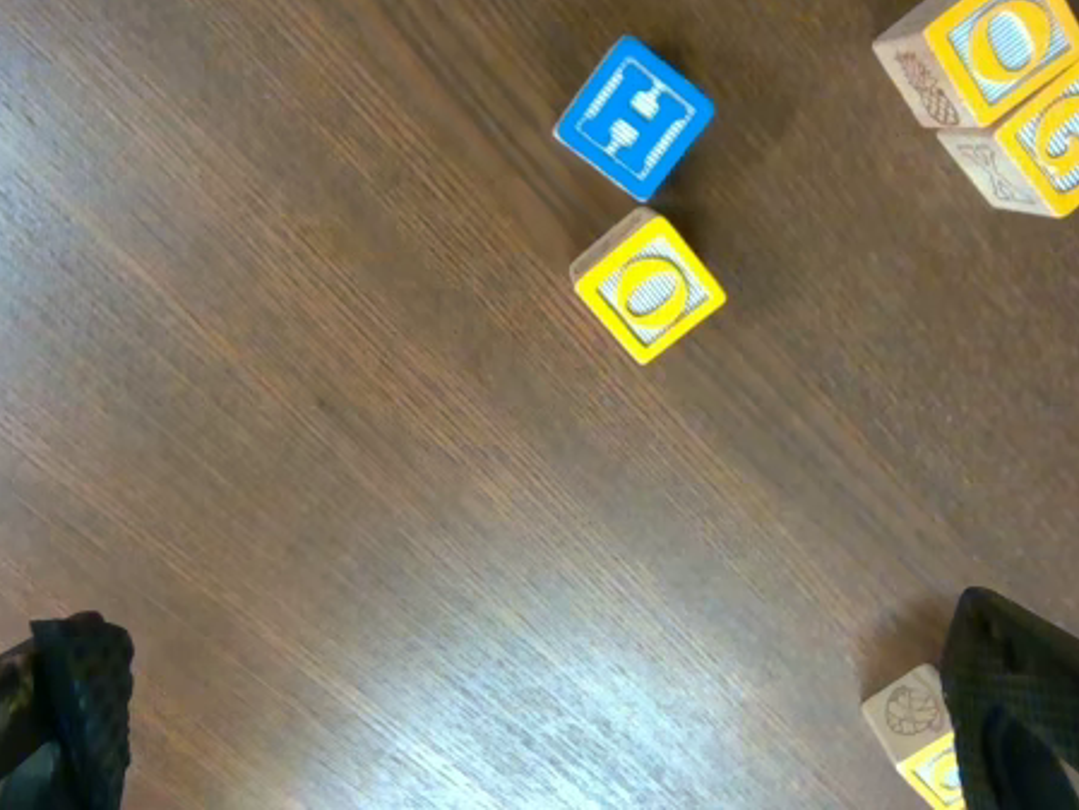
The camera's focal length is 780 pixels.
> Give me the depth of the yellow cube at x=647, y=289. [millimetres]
210 millimetres
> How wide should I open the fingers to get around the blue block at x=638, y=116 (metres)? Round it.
0.03 metres
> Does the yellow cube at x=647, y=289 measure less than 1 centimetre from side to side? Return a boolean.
false
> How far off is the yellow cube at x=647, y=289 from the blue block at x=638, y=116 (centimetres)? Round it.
4 centimetres
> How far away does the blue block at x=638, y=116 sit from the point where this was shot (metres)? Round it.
0.20 metres
